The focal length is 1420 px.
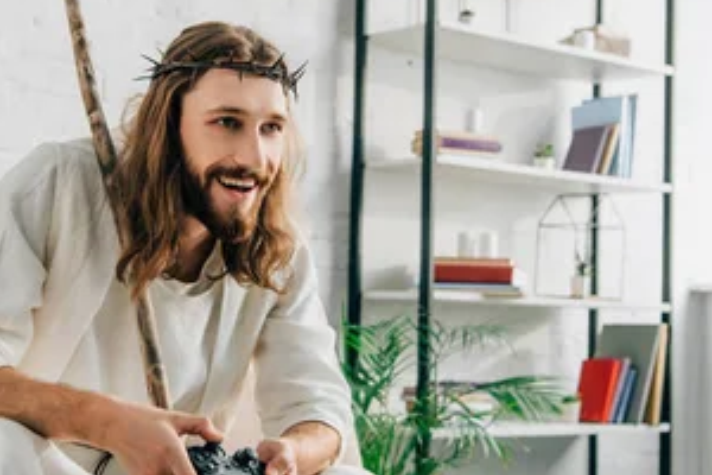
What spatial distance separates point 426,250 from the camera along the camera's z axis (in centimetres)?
355

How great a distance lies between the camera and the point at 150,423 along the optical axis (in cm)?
165

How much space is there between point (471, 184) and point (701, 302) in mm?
1142

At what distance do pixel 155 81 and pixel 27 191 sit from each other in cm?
25

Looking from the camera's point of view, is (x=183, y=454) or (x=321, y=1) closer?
(x=183, y=454)

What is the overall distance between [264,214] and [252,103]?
0.59 ft

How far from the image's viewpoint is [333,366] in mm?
2088

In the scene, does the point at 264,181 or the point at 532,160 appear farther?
the point at 532,160

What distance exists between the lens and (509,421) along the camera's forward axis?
3797 millimetres

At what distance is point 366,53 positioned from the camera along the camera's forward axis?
12.2 feet

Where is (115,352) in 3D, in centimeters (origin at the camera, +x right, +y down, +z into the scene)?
(-33, 16, 194)

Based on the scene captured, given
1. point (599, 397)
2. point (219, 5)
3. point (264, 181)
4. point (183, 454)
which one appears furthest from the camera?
point (599, 397)

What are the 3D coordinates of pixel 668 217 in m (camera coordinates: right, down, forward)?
(0.92, -0.06, 4.20)

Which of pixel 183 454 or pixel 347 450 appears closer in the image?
pixel 183 454

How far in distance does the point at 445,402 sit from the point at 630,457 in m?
1.16

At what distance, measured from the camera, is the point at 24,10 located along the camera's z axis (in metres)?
3.00

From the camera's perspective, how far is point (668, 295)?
419cm

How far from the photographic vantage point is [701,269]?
472 cm

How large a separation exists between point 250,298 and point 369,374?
1.45 metres

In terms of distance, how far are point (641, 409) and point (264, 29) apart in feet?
4.99

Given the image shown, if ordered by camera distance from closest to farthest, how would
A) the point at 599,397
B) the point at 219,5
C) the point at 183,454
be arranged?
the point at 183,454, the point at 219,5, the point at 599,397

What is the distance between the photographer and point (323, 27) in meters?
3.67

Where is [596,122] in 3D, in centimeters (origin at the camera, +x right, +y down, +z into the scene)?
(70, -33, 414)
